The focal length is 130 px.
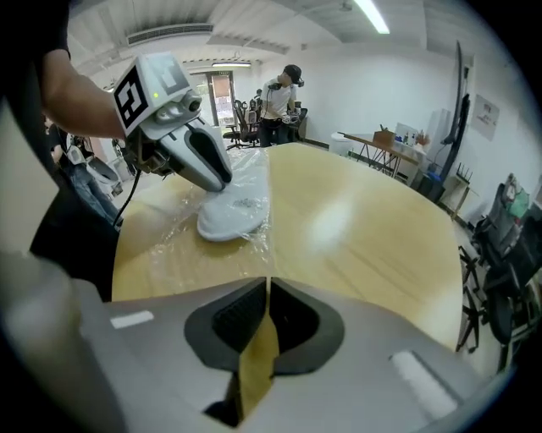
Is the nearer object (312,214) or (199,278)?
(199,278)

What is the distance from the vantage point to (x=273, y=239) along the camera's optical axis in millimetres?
144

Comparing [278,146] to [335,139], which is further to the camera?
[335,139]

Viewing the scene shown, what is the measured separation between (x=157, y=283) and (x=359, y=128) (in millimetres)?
3595

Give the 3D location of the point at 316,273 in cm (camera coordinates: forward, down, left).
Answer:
(11.3, 5.7, -4.5)

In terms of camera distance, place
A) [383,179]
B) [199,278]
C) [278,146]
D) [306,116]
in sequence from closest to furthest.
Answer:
[199,278]
[383,179]
[278,146]
[306,116]

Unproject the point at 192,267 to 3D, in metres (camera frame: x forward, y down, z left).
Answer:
(0.117, 0.057, 0.081)

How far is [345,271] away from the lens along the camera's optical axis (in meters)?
0.112

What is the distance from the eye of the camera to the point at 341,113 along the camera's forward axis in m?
2.313

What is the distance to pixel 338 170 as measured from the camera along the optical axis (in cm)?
28.9

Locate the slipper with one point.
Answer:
(229, 211)

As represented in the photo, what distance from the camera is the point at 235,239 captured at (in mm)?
145

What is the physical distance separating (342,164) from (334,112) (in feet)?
11.236

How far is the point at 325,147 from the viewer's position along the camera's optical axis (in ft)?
10.092

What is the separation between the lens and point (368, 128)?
2.028 meters

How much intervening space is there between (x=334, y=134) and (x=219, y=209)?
3.330 metres

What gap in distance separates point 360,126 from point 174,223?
353.1 centimetres

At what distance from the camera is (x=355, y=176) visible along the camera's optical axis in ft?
0.880
